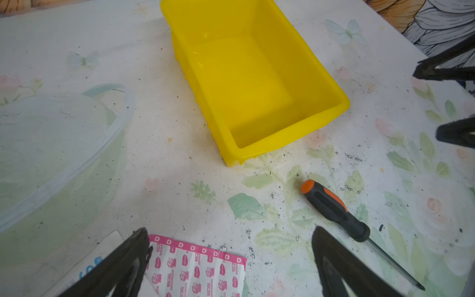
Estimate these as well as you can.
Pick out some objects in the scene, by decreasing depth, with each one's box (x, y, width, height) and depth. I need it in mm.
1. yellow plastic bin: [160, 0, 190, 167], 298 mm
2. black and orange screwdriver: [301, 179, 124, 112], 216 mm
3. pink and white cloth: [145, 235, 102, 62], 187 mm

